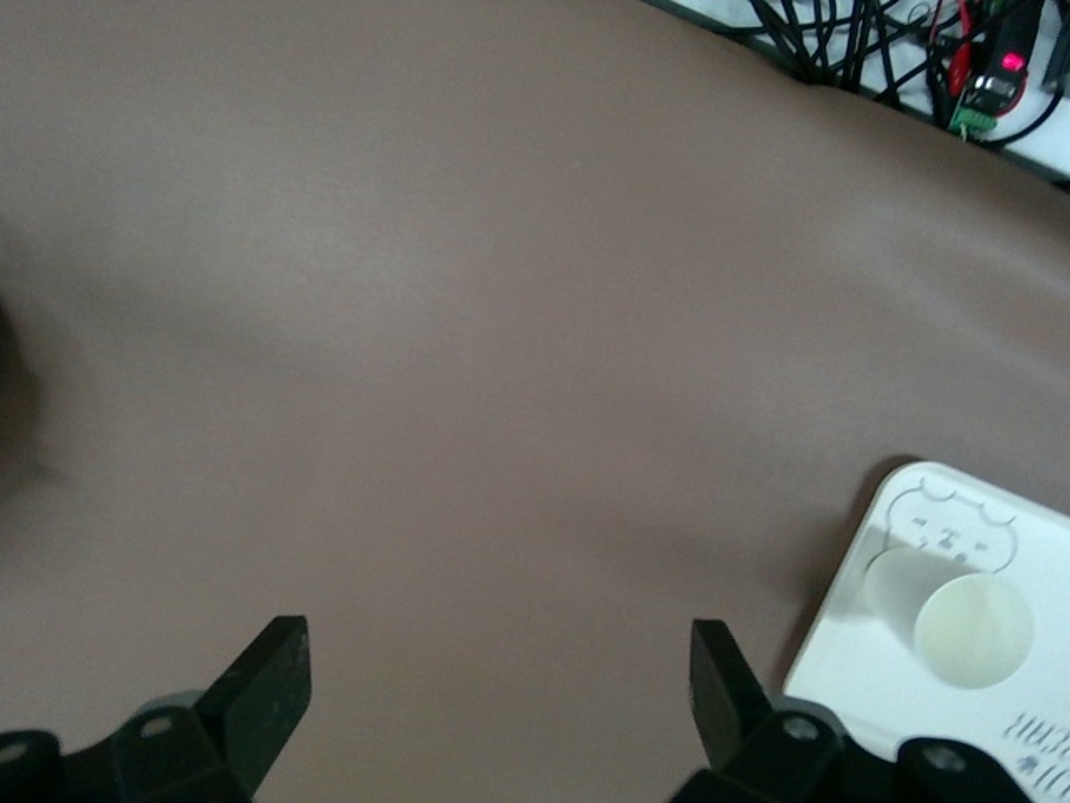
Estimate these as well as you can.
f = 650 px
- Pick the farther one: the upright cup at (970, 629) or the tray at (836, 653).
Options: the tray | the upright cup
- the tray
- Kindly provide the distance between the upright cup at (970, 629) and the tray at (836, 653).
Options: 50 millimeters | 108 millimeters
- 108 millimeters
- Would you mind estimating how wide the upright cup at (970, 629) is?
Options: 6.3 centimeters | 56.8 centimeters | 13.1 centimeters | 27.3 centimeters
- 6.3 centimeters
